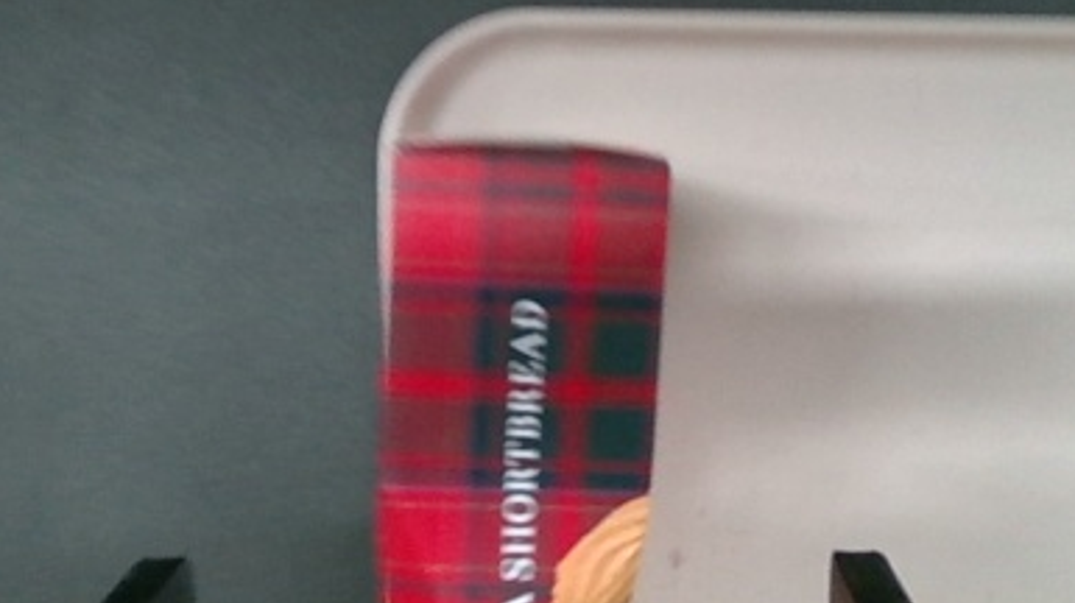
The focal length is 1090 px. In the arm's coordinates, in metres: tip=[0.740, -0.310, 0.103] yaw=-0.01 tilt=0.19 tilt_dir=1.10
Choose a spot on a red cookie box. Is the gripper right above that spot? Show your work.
Red cookie box: pixel (523, 453)
Spot straight below the gripper: (505, 562)
Gap right in the image ≈ 0.003 m
Gap up in the image ≈ 0.019 m
Image right, in the arm's axes = (cos(yaw), sin(yaw)) = (cos(-0.01), sin(-0.01)) = (1.000, -0.010)
Image up, in the arm's axes = (-sin(yaw), cos(yaw)) = (0.010, 1.000)
Move = gap right × image right + gap up × image up = 0.003 × (1.000, -0.010) + 0.019 × (0.010, 1.000) = (0.003, 0.019) m
Goal = tip + move = (0.740, -0.310) + (0.003, 0.019) = (0.743, -0.291) m
Length of the move = √(0.003² + 0.019²) = 0.019 m
Lined up (within 0.02 m)? 0.019 < 0.02, so yes
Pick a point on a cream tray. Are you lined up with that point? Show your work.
Cream tray: pixel (1026, 367)
Spot straight below the gripper: (505, 562)
Gap right in the image ≈ 0.132 m
Gap up in the image ≈ 0.014 m
Image right, in the arm's axes = (cos(yaw), sin(yaw)) = (cos(-0.01), sin(-0.01)) = (1.000, -0.010)
Image up, in the arm's axes = (-sin(yaw), cos(yaw)) = (0.010, 1.000)
Move = gap right × image right + gap up × image up = 0.132 × (1.000, -0.010) + 0.014 × (0.010, 1.000) = (0.132, 0.013) m
Goal = tip + move = (0.740, -0.310) + (0.132, 0.013) = (0.872, -0.297) m
Length of the move = √(0.132² + 0.013²) = 0.133 m
Lined up (within 0.02 m)? 0.133 ≥ 0.02, so no
